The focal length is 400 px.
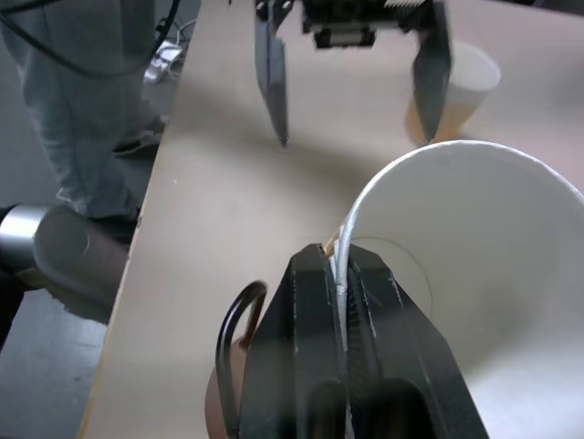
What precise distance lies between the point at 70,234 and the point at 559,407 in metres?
0.439

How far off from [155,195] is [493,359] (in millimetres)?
280

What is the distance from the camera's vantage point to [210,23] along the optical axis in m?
0.462

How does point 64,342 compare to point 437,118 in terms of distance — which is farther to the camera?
point 64,342

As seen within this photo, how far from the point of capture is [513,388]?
0.354ft

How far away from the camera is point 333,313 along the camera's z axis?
0.219 ft

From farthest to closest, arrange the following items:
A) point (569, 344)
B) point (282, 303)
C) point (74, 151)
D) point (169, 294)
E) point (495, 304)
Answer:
point (74, 151) > point (169, 294) > point (495, 304) > point (569, 344) > point (282, 303)

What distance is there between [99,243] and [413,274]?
404 millimetres

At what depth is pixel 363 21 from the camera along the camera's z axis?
21.9 cm

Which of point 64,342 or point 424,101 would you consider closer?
point 424,101

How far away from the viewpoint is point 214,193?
0.338m

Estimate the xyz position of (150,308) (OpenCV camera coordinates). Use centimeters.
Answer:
(-10.0, 6.3, 28.0)

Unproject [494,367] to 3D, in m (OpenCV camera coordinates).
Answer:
(0.060, 0.044, 0.118)

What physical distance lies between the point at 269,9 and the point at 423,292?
160mm

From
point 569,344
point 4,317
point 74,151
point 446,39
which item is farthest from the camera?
point 74,151

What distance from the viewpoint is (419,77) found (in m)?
0.216

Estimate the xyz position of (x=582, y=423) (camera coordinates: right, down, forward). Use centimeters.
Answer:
(6.4, 4.5, 8.6)

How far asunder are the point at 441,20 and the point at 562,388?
179 mm

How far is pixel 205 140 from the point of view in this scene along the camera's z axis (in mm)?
368

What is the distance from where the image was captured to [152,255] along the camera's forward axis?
0.989 feet

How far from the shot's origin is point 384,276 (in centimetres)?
7.4

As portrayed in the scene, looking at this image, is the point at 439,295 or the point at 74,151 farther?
the point at 74,151

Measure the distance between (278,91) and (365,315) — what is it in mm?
164
